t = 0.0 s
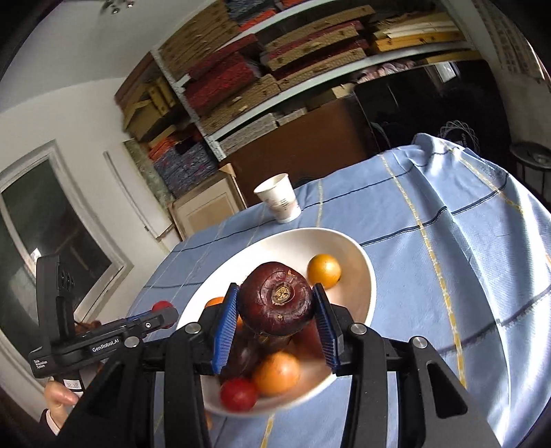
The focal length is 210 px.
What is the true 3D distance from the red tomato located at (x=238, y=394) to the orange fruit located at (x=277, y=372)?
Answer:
3.4 centimeters
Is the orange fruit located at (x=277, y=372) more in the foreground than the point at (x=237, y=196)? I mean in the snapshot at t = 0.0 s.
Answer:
Yes
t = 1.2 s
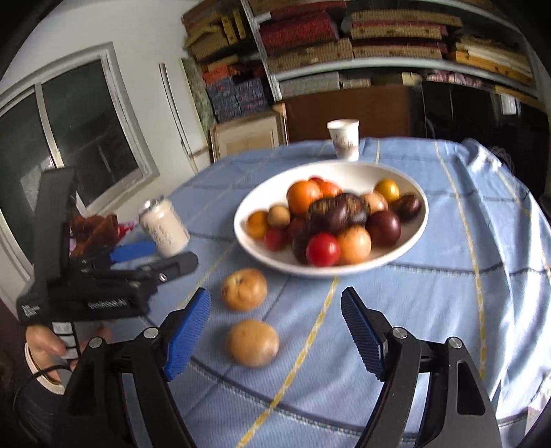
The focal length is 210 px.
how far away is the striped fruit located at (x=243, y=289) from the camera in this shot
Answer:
19.0 centimeters
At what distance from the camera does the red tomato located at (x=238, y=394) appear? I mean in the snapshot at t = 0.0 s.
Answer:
11.9 centimeters
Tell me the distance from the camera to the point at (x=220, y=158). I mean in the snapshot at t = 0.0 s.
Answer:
130.7 centimeters
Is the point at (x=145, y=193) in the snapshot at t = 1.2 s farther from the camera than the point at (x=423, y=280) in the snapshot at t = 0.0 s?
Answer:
Yes
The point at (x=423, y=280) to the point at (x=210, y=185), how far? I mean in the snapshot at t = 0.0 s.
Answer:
137.2 centimeters
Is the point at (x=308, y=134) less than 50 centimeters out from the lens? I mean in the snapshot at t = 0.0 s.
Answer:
No
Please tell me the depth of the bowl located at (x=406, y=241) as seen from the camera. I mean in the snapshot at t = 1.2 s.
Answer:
17.4 centimeters
